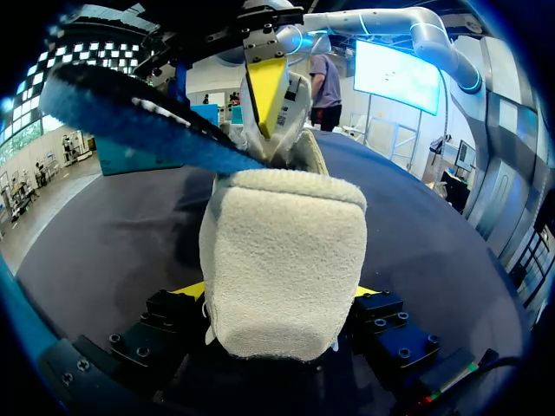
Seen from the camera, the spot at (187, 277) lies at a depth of 14 centimetres.
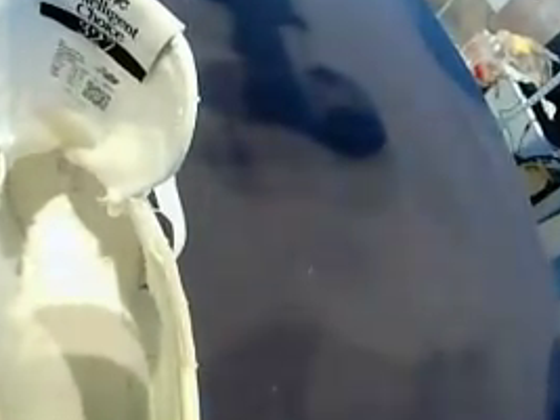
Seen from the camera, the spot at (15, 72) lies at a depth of 11 centimetres.
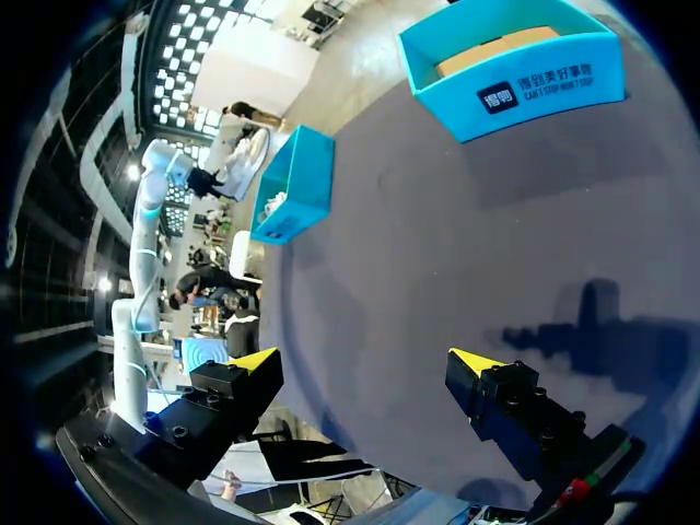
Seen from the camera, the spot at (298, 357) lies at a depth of 68 centimetres.
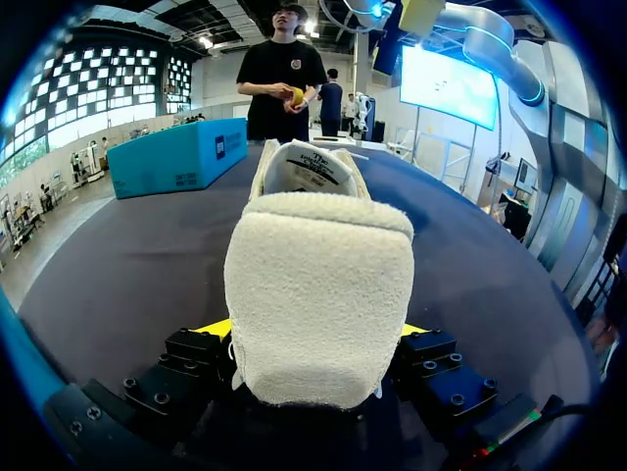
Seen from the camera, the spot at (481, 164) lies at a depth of 217 centimetres.
